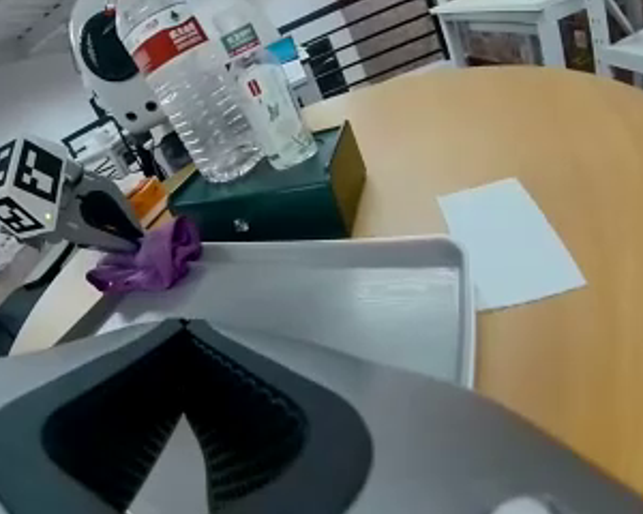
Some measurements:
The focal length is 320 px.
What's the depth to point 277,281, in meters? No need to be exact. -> 0.33 m.
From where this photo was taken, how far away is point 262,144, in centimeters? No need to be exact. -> 37 cm.
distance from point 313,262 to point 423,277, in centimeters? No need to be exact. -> 10 cm.
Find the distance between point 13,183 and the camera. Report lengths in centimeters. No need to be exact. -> 19 cm.
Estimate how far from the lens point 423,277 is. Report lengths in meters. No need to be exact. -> 0.28 m.
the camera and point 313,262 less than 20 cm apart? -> No.
